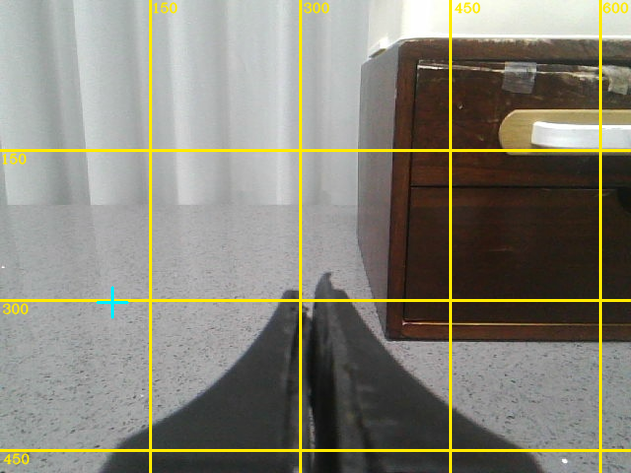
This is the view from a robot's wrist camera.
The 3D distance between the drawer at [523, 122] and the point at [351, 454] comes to 30 cm.
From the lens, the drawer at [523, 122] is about 31 cm away.
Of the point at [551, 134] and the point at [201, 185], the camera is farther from the point at [201, 185].
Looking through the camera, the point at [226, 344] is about 35 cm away.
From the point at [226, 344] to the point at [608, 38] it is 32 cm.
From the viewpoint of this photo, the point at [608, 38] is 30 cm away.
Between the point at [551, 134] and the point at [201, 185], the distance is 58 cm.
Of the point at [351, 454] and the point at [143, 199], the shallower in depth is the point at [351, 454].
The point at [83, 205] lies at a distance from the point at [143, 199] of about 10 cm.
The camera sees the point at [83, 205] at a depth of 78 cm.
